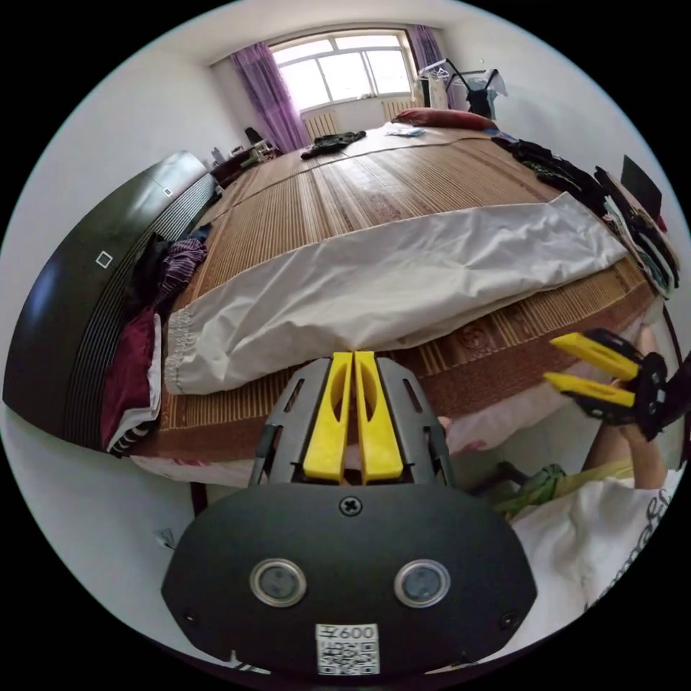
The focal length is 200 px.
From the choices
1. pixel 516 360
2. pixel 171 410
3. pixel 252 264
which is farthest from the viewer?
pixel 252 264

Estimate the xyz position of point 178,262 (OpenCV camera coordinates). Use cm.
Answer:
(-80.8, -42.1, 69.3)

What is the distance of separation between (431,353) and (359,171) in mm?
957

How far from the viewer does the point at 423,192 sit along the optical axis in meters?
0.557

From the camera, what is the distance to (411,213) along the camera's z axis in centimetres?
51.8

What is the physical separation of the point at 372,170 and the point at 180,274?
1014mm

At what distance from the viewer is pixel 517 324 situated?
0.313m

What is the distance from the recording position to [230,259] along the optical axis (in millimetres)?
674

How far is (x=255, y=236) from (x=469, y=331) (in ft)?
2.714

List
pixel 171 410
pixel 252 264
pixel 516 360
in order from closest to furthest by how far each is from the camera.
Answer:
pixel 516 360, pixel 171 410, pixel 252 264

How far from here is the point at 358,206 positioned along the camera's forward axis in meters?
0.597

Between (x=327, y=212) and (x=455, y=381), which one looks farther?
(x=327, y=212)

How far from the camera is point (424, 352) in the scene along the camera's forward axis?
344mm

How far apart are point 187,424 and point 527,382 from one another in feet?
2.502

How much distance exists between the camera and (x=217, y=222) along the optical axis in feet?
3.153

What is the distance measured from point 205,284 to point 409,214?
0.779m

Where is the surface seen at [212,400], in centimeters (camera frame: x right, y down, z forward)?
(-33.0, 11.6, 41.4)

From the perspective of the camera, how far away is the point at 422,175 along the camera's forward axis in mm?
612

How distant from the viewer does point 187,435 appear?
1.287 feet

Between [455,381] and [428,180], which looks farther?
[428,180]

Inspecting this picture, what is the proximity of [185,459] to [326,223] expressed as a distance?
0.821 m

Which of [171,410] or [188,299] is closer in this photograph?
[171,410]

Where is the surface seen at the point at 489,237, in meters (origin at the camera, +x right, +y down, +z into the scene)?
(0.343, -0.281, 0.383)
